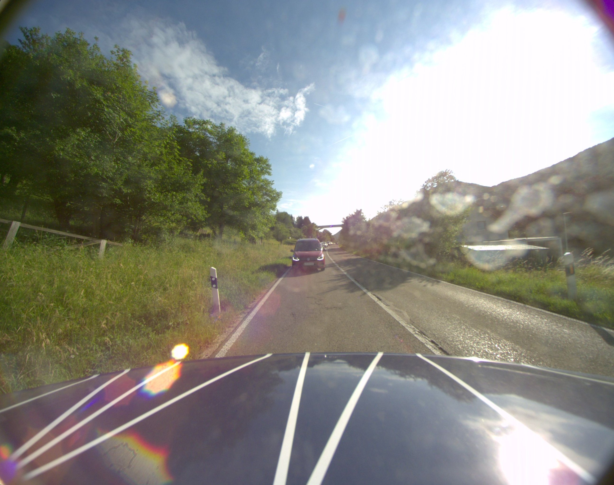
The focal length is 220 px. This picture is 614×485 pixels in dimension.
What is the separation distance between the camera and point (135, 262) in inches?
276

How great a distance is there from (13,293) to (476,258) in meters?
15.2

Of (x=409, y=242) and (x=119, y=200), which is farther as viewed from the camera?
(x=409, y=242)

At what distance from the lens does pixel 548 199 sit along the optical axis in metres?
29.8

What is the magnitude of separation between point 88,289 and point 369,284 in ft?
25.2

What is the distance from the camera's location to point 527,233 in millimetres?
35480

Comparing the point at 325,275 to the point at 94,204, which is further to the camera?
the point at 325,275

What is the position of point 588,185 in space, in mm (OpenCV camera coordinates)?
(34557, -7332, 26608)

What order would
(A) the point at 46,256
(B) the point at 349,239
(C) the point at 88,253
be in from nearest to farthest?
(A) the point at 46,256 → (C) the point at 88,253 → (B) the point at 349,239

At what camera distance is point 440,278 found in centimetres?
822

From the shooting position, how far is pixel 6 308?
11.3ft

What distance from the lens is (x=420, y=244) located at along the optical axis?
1463 cm

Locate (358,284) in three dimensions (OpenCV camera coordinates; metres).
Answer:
(1.94, 1.52, 8.28)

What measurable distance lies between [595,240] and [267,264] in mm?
37689

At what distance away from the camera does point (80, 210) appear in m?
7.83

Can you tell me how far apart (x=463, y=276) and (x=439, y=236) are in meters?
5.96

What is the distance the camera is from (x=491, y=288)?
6.05m

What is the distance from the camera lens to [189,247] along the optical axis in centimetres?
1180

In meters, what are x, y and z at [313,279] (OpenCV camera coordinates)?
(0.21, 1.55, 9.58)

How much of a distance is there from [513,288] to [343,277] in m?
5.71

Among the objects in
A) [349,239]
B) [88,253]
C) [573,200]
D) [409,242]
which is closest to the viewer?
[88,253]

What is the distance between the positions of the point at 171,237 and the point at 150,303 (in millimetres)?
7754

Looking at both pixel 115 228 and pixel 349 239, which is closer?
pixel 115 228
